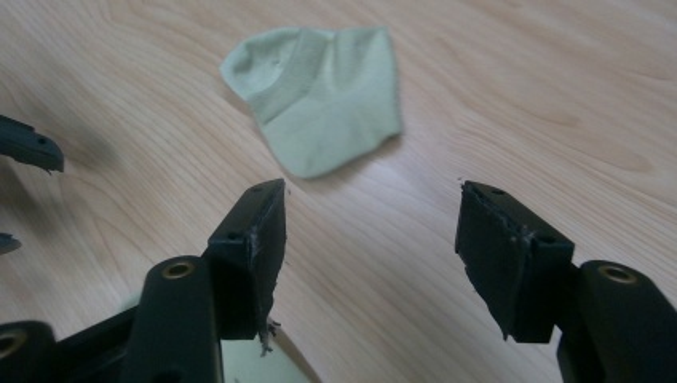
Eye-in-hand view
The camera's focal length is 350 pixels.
**Work out how far the spot at (x=612, y=71) is from the camera's viewpoint.**
Roughly 0.212 m.

**Between the spot at (x=270, y=345) and the spot at (x=542, y=316), which is further from where the shot was taken?**
I'd go with the spot at (x=270, y=345).

**Under 0.5 m from the camera, the folded sock seen at (x=326, y=96)? (yes/no)**
yes

**camera to the spot at (x=67, y=297) distance pls**
I'd say 0.177 m.

**Give me the range from the camera to the spot at (x=554, y=296).**
Close to 0.072 m.

**Distance of the spot at (x=566, y=63) from the lens?**
It's roughly 0.216 m from the lens.

**Give the depth of the spot at (x=449, y=181) relative to the camera.**
The spot at (x=449, y=181) sits about 0.190 m away.

